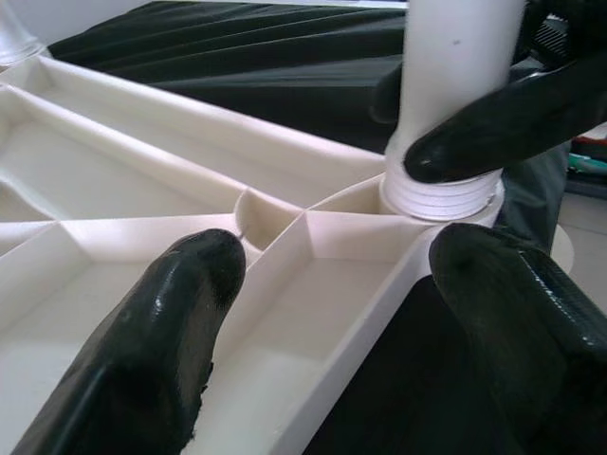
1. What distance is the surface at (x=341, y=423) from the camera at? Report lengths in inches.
Roughly 6.2 in.
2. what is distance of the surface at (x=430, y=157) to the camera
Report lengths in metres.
Its depth is about 0.136 m.
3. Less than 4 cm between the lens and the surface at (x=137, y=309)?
No
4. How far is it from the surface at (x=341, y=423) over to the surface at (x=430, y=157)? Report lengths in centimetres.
Just about 10.9 cm.
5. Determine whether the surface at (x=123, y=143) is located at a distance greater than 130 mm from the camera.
Yes
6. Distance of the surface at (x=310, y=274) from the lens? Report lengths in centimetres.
Somewhere near 19.6 cm.
